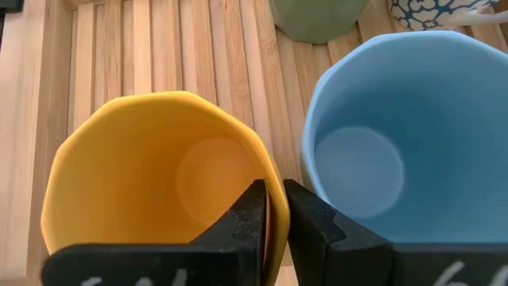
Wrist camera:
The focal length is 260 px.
The yellow mug at [159, 179] stays put; if you carried the blue mug at [393, 128] there, would you move it right or left across the image?
a) right b) left
Answer:
b
On the screen, to get to the blue mug at [393, 128], which vertical direction does the yellow mug at [159, 179] need to take?
a) up b) down
Answer:
a
